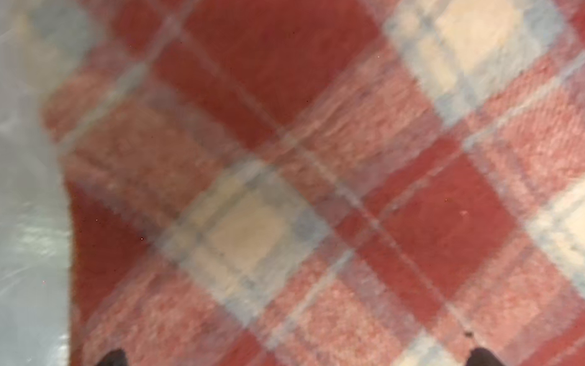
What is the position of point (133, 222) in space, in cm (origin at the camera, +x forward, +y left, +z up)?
(13.5, 5.0, -1.1)

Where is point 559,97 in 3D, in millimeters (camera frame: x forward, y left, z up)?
(138, -91, 28)

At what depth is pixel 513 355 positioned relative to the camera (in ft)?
0.546

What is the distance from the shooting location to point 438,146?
5.52 inches

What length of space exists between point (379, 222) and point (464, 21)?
0.069 m

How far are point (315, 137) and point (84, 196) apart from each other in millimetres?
75

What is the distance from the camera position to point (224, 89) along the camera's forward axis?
0.430ft

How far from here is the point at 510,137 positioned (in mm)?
140

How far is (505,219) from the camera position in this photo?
0.149 metres

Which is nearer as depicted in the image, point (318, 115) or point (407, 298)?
point (318, 115)

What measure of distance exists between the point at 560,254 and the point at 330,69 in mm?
107

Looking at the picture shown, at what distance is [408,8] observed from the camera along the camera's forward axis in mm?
128

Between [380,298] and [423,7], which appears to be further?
[380,298]

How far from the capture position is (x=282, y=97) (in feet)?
0.436

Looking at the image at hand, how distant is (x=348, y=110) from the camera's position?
0.135 meters

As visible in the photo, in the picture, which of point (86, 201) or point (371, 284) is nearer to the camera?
point (86, 201)

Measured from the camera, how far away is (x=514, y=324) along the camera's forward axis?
162 mm

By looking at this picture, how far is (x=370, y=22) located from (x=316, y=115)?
3.2cm

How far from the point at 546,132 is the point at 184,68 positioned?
0.404ft

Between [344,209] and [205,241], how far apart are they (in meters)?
0.048

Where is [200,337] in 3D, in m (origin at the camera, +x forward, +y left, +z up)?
(0.148, 0.031, -0.048)
